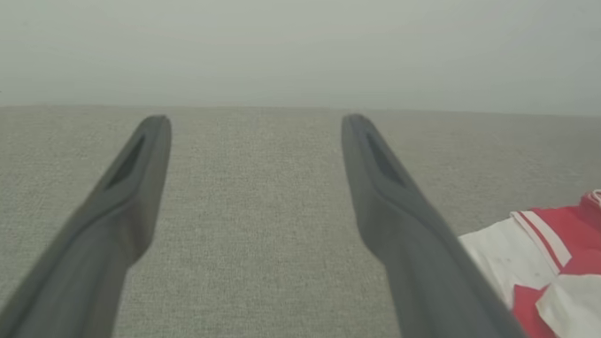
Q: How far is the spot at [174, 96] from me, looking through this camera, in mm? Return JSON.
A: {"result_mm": 637}
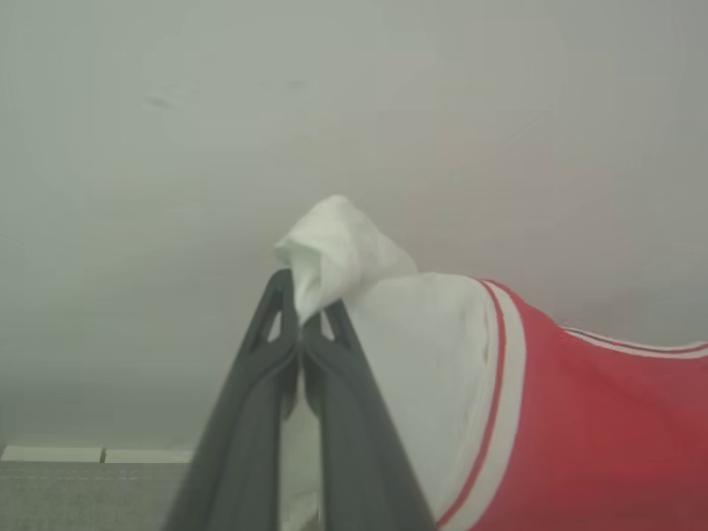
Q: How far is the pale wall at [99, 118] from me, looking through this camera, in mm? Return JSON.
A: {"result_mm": 250}
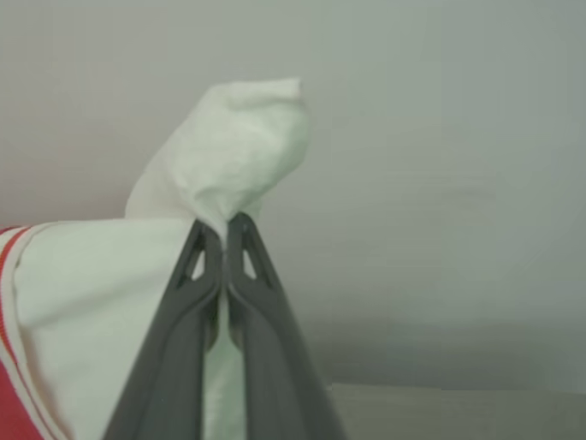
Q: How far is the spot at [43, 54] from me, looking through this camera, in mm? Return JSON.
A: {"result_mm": 240}
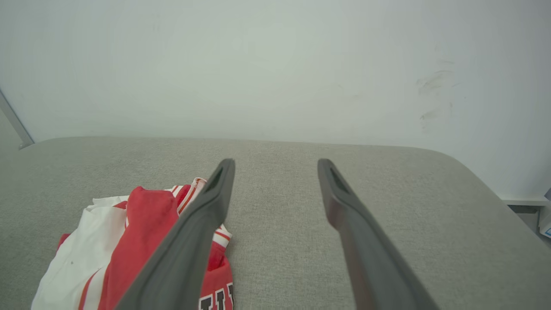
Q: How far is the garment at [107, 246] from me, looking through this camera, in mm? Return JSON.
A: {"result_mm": 197}
